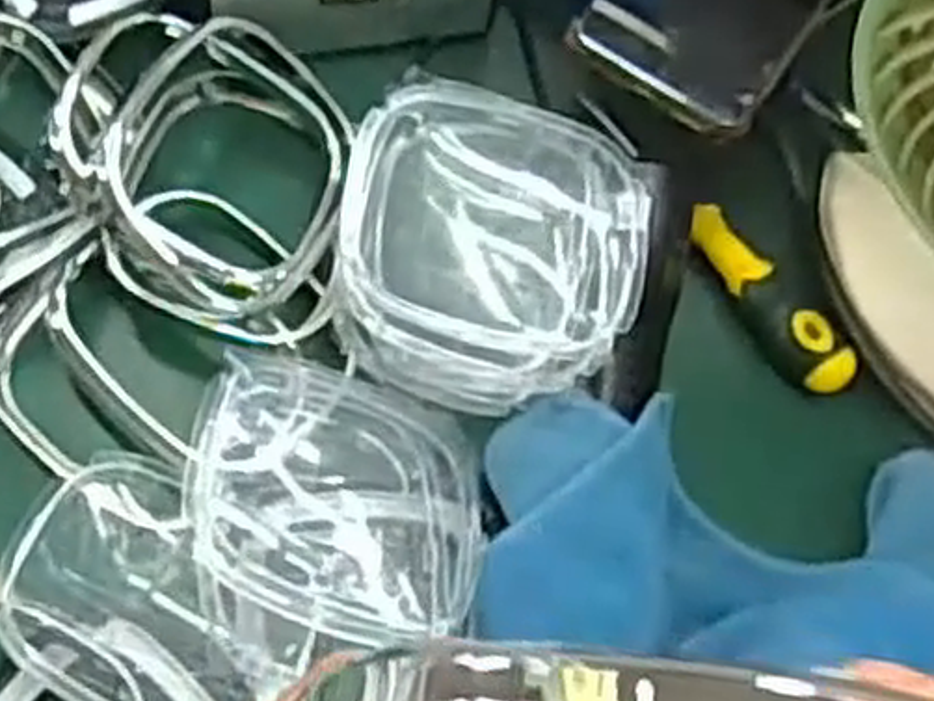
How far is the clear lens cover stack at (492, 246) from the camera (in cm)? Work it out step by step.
Opposite edges: (480, 86), (480, 417)
Physical size ≈ 12.3 cm
Size in the image = 417 − 86 = 331 px
Focal length ≈ 1400 px
Depth = focal length × physical size / size in the image = 1400 × 12.3 / 331 = 52.0 cm
